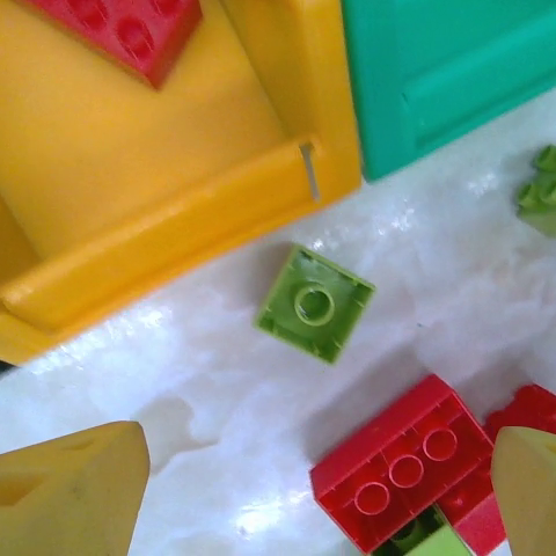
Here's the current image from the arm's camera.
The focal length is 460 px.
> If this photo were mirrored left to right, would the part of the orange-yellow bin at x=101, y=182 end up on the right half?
yes
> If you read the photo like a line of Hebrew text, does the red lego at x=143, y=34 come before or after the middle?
after
